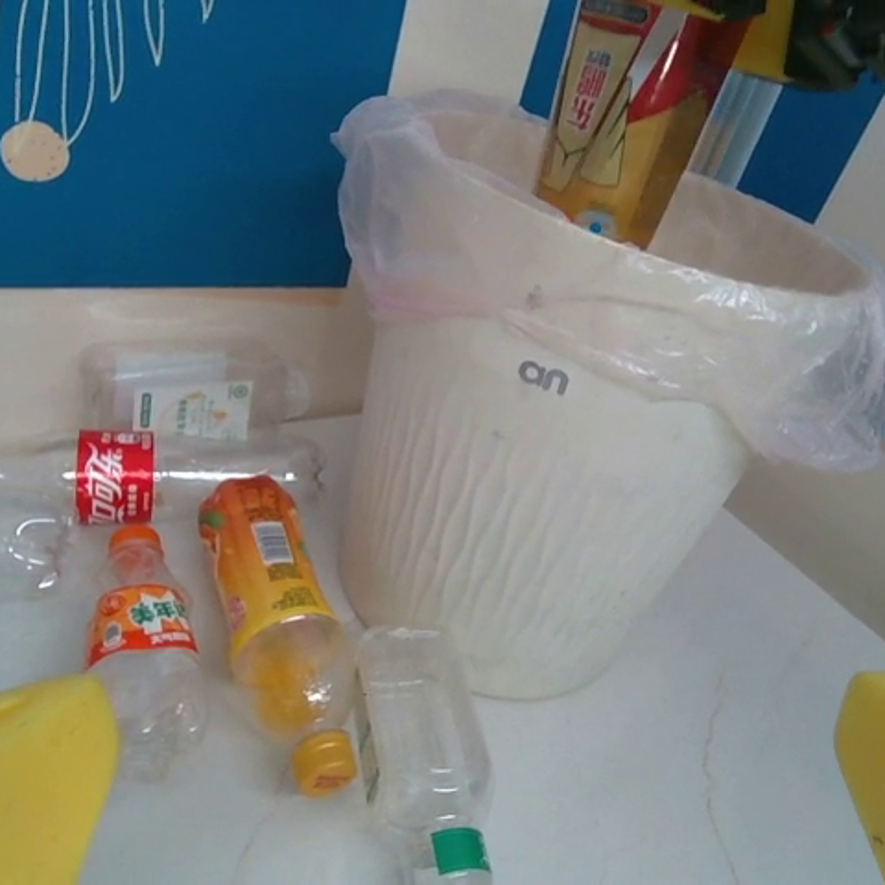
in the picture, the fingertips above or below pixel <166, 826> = above
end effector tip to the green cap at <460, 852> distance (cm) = 27.7
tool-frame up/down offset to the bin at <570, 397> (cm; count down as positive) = 5.2
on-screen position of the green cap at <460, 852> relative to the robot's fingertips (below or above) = below
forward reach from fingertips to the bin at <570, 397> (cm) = 23.4
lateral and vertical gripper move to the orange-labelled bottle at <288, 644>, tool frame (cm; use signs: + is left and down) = 9.8, 19.5
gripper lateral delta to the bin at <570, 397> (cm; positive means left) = -4.5
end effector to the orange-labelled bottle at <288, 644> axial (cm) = 23.4
